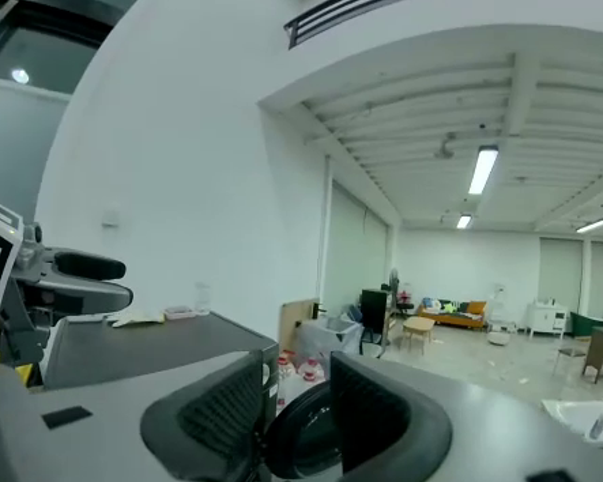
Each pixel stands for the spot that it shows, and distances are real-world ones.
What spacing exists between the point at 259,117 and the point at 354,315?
2750mm

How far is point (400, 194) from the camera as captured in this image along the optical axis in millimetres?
3826

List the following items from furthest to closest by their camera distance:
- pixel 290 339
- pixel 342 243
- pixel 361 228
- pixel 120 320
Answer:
pixel 361 228, pixel 342 243, pixel 290 339, pixel 120 320

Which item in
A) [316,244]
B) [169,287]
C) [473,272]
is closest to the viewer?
[169,287]

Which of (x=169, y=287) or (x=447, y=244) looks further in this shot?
(x=447, y=244)

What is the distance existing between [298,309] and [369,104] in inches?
84.48

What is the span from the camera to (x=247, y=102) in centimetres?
144.9

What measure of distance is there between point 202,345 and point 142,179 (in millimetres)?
939

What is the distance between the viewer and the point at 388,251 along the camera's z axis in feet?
17.16

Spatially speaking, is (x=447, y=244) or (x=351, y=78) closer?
(x=351, y=78)

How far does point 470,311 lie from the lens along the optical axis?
4.22m

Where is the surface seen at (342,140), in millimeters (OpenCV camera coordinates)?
(517, -1271, 2448)

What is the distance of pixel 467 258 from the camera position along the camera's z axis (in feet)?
14.95

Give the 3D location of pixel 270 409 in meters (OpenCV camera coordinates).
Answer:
(-0.099, 0.541, 0.534)

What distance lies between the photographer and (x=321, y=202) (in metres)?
2.36

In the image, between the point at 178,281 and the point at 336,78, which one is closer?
the point at 178,281

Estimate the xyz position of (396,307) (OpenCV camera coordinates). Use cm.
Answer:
(270.4, 183.9, 530.3)

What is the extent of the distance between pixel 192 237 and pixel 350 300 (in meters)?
2.88

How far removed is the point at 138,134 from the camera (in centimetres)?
86.1

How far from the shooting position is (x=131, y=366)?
317mm

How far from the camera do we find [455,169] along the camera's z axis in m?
2.48

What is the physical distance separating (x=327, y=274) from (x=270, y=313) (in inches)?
47.63

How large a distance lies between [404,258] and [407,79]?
5.09 meters
